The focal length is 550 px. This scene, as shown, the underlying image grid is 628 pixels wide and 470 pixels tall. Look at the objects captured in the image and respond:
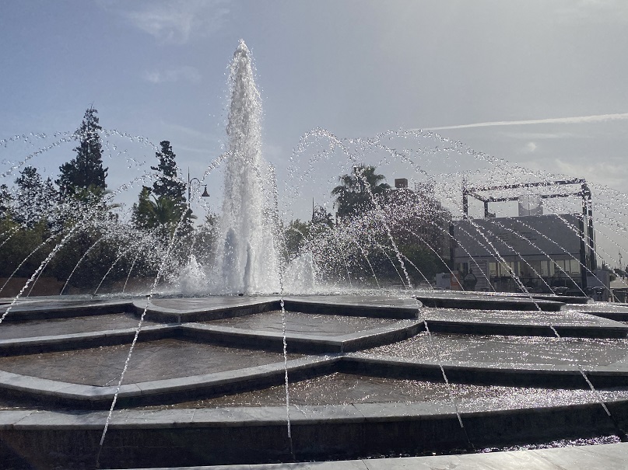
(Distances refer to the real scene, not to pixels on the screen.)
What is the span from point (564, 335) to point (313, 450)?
5197 mm

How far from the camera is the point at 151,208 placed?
3484 cm

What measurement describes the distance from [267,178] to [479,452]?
1330 centimetres

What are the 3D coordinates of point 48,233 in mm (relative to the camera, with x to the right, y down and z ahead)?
(-13520, -79, 27797)

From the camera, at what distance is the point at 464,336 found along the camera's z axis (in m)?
7.98

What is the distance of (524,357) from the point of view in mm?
6457

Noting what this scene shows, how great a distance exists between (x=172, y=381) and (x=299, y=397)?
3.75ft

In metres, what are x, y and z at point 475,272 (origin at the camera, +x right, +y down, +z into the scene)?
(8.58, 1.99, 29.05)

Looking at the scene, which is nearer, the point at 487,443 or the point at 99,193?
the point at 487,443

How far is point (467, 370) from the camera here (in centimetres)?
550

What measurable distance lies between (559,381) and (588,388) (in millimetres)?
265

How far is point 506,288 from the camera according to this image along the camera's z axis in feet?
81.6

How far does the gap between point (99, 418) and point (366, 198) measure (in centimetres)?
3850

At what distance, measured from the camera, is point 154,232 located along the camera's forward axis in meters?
33.6

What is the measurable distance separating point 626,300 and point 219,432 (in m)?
20.5

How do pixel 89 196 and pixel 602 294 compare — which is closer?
pixel 602 294

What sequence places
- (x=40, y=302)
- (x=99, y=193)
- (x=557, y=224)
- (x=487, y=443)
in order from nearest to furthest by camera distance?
(x=487, y=443)
(x=40, y=302)
(x=557, y=224)
(x=99, y=193)

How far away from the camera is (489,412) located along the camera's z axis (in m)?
4.38

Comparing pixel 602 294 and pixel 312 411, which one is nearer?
pixel 312 411

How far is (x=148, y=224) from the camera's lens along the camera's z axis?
33969 millimetres

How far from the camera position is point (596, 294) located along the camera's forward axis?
19.3m

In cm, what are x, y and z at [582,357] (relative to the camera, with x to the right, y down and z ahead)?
(314, 144, 639)

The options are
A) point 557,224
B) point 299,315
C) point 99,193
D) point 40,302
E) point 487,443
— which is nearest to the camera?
point 487,443
